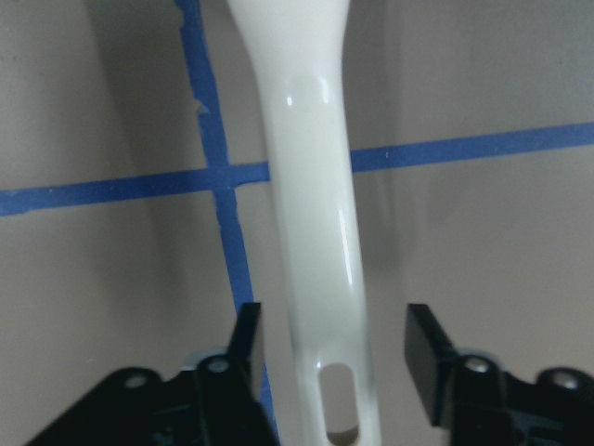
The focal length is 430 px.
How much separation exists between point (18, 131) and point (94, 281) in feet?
0.24

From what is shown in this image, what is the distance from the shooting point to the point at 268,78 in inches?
5.13

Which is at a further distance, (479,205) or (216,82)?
(479,205)

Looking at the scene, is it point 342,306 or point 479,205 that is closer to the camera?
point 342,306

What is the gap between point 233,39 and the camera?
16.5 centimetres

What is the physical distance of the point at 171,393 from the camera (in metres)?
0.10

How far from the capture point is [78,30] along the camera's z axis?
0.16m

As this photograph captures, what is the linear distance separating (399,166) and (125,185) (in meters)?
0.12

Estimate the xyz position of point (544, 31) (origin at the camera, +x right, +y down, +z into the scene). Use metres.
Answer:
(0.094, -0.075, 0.170)

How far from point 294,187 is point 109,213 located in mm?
100

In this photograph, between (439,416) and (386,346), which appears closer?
(439,416)

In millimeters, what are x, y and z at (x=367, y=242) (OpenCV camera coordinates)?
(29, 10, 202)

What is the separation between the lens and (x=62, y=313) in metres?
0.21

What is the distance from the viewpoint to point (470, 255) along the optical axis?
0.21 meters

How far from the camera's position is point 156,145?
17.9 centimetres

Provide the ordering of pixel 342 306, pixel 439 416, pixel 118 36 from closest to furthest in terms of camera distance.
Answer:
1. pixel 439 416
2. pixel 342 306
3. pixel 118 36

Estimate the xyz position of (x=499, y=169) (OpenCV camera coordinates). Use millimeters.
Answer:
(86, -23, 192)

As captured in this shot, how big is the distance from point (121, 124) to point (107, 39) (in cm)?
3.2

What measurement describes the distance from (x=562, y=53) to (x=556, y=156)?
0.04 m

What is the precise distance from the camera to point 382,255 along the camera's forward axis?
205mm

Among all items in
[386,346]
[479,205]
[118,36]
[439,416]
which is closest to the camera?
[439,416]

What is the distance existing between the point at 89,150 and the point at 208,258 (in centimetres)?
6.8

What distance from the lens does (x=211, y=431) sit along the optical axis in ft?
0.29
